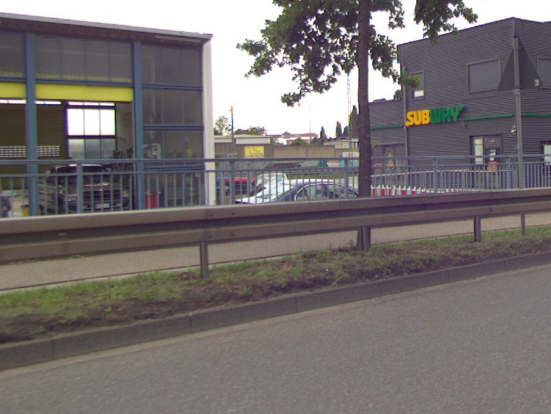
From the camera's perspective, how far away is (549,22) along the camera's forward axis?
2423cm

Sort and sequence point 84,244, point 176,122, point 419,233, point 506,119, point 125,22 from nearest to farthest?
point 84,244, point 419,233, point 125,22, point 176,122, point 506,119

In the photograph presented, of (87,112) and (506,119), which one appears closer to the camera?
(506,119)

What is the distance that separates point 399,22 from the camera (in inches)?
334

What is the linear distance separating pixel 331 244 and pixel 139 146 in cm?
1334

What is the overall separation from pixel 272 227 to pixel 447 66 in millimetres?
23104

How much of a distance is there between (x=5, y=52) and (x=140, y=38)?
154 inches

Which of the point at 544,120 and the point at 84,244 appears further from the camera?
the point at 544,120

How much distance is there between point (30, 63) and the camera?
18888 millimetres

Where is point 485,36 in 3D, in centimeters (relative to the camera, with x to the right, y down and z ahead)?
(901, -704, 2459)

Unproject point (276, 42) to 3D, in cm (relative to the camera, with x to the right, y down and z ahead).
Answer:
(2, -212, 806)

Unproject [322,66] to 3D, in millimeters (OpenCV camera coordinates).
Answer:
(635, -1821, 8038)

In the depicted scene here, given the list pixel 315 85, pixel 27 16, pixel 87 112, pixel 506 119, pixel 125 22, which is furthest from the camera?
pixel 87 112

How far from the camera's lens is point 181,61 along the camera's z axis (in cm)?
2303

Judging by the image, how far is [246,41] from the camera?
8.57m

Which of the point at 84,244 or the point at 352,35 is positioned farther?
the point at 352,35

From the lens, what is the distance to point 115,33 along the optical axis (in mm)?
20156

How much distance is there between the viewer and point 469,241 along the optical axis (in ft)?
26.2

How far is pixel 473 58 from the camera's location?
25.4 m

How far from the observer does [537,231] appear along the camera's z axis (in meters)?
8.45

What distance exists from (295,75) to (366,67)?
939 millimetres

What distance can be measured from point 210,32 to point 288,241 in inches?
563

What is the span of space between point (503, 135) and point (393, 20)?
17765 mm
